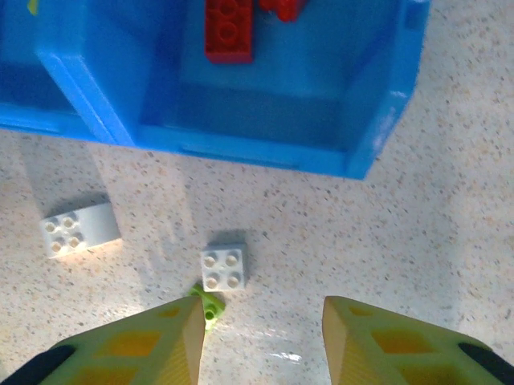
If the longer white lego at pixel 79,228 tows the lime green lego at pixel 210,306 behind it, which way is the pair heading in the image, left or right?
Left

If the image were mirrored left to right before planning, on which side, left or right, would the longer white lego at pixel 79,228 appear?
Right

